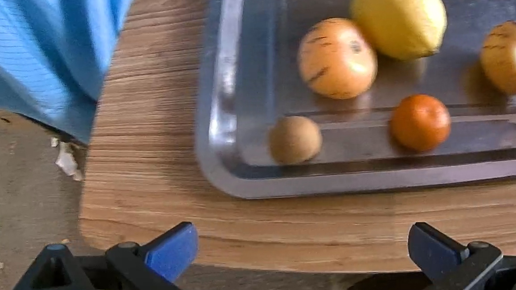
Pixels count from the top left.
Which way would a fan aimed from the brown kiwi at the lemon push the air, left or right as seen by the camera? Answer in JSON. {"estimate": "right"}
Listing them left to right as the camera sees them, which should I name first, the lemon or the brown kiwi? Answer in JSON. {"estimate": "the brown kiwi"}
